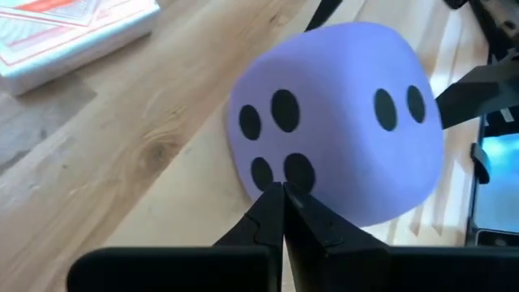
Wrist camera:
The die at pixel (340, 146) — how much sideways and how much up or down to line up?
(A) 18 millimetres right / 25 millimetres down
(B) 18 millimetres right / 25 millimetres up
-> B
